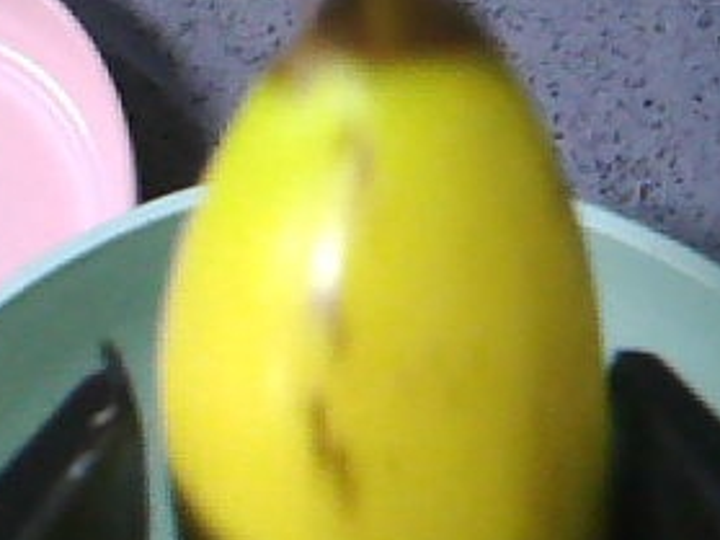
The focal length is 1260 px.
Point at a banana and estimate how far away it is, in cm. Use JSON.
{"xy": [388, 399], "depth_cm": 9.1}
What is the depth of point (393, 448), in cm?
9.1
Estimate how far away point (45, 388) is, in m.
0.224
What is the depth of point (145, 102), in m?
0.324
